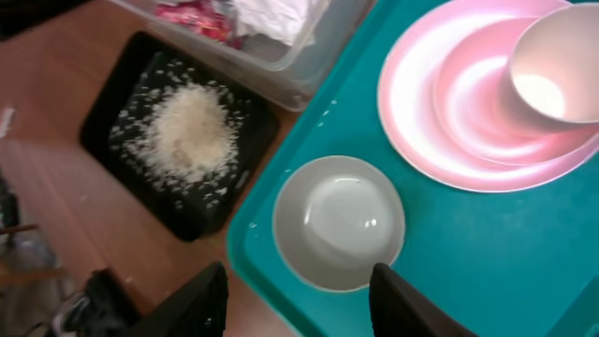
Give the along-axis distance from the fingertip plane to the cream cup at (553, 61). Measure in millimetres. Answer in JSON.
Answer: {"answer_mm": 201}
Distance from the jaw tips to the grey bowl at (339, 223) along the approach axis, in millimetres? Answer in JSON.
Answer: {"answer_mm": 191}
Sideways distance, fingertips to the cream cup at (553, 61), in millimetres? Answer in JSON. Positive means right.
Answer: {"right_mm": 218}
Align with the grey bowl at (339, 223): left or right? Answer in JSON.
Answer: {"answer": "right"}
